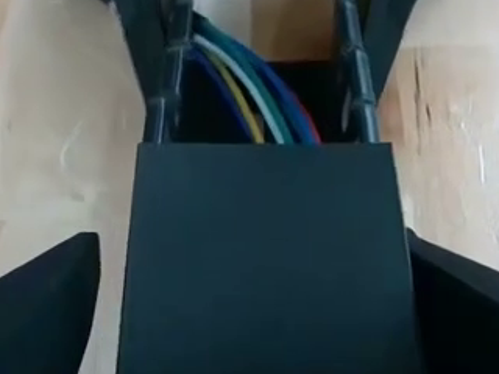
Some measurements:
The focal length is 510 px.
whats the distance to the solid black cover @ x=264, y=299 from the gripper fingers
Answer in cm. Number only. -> 3.1
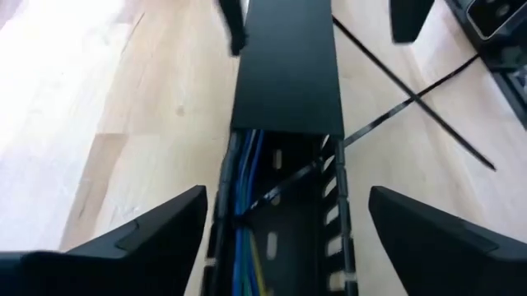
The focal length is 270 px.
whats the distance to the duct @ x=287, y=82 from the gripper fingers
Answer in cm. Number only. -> 5.2
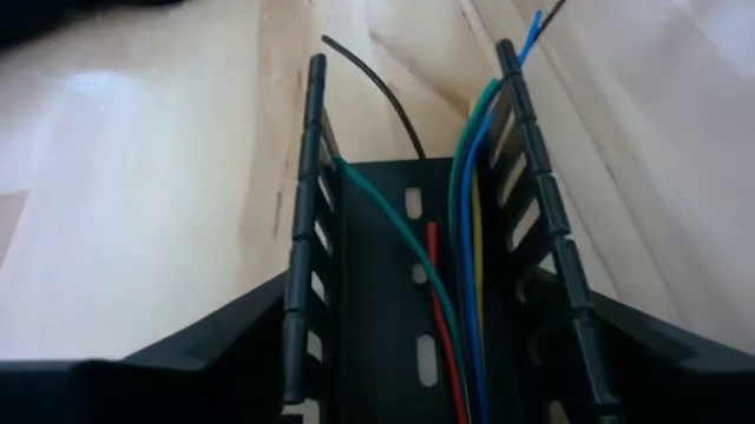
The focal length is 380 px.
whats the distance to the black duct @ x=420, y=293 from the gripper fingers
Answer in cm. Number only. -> 0.4
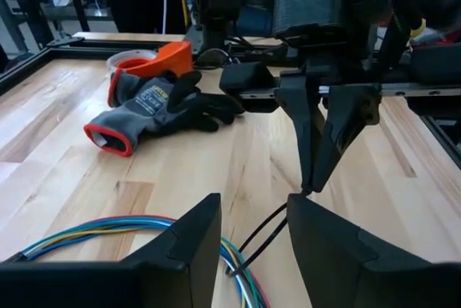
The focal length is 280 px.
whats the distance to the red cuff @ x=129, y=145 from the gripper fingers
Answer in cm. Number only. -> 29.5
